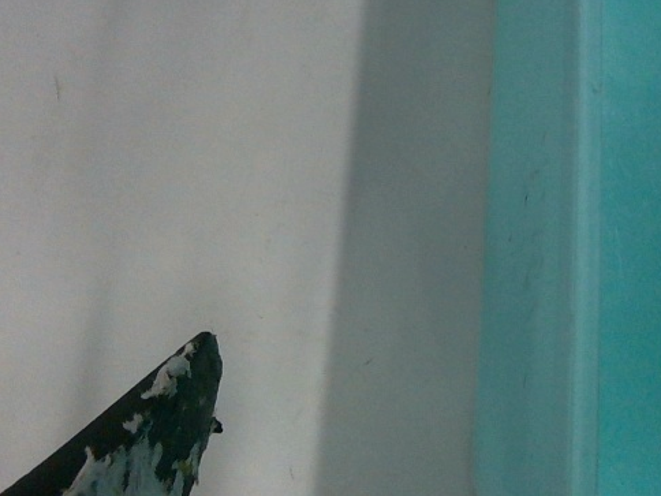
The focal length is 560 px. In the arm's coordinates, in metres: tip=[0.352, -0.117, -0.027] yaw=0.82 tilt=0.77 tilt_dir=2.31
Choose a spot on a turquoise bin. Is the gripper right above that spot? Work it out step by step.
Turquoise bin: at (660, 168)
Spot straight below the gripper: (418, 354)
Gap right in the image ~ 0.081 m
Gap up in the image ~ 0.057 m
Image right, in the arm's axes = (cos(yaw), sin(yaw)) = (cos(0.82), sin(0.82)) = (0.682, 0.731)
Image up, in the arm's axes = (-sin(yaw), cos(yaw)) = (-0.731, 0.682)
Move = gap right * image right + gap up * image up = 0.081 * (0.682, 0.731) + 0.057 * (-0.731, 0.682) = (0.014, 0.098) m
New position = tip + move = (0.352, -0.117) + (0.014, 0.098) = (0.366, -0.019) m
Distance to move = sqrt(0.014**2 + 0.098**2) = 0.099 m
Lined up (within 0.02 m)? 0.099 >= 0.02, so no
